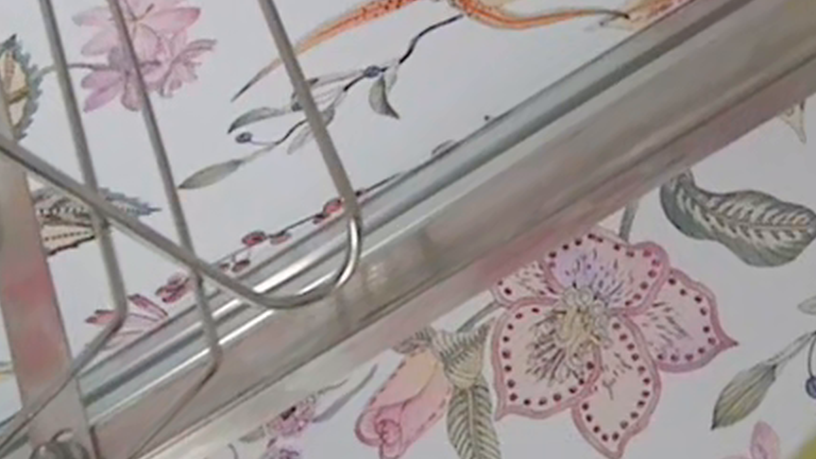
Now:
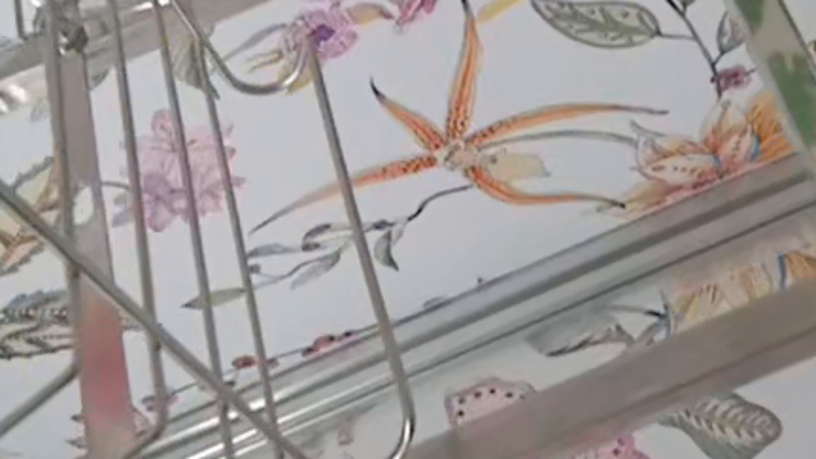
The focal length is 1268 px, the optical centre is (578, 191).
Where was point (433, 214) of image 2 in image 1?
[426, 52]
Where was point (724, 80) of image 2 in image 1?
out of view
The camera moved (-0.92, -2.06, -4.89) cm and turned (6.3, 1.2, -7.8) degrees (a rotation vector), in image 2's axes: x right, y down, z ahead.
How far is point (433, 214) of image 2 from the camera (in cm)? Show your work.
Same point in image 1: (426, 52)
Lens distortion: small, but non-square pixels can throw off triangulation
Depth ~ 79.9 cm
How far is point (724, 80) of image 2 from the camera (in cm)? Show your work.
Same point in image 1: out of view, so can't triangulate
Depth ~ 78.2 cm
